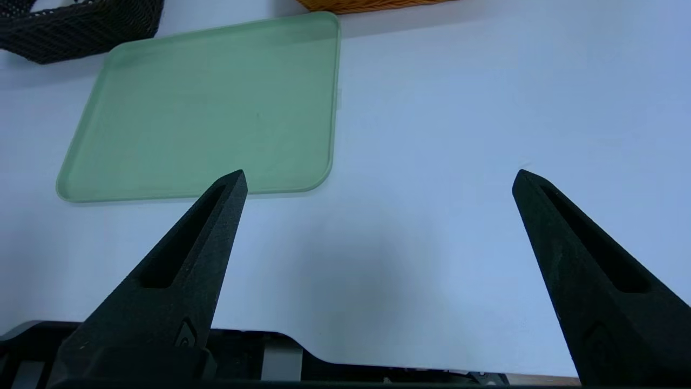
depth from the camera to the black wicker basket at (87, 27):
19.6 inches
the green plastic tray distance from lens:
18.8 inches
